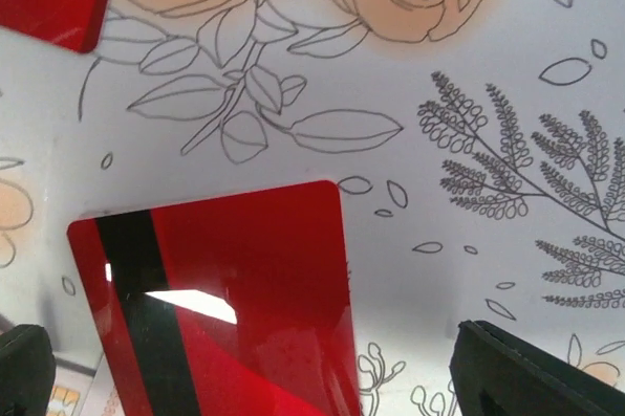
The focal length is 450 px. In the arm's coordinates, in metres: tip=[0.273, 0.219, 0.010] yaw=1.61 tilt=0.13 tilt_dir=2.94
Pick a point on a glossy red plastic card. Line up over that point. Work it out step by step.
Glossy red plastic card: at (216, 274)
Going straight down, the gripper lands at: (256, 337)
Error right in the picture ≈ -0.008 m
Error up in the picture ≈ 0.016 m
Picture right, in the arm's axes = (cos(yaw), sin(yaw)) = (cos(1.61), sin(1.61)) = (-0.039, 0.999)
Picture up, in the arm's axes = (-sin(yaw), cos(yaw)) = (-0.999, -0.039)
Move = error right · picture right + error up · picture up = -0.008 · (-0.039, 0.999) + 0.016 · (-0.999, -0.039) = (-0.016, -0.009) m
Target = tip + move = (0.273, 0.219) + (-0.016, -0.009) = (0.257, 0.210) m
Length of the move = √((-0.016)² + (-0.009)²) = 0.018 m
Lined up before the move (within 0.02 m)? 0.018 < 0.02, so yes
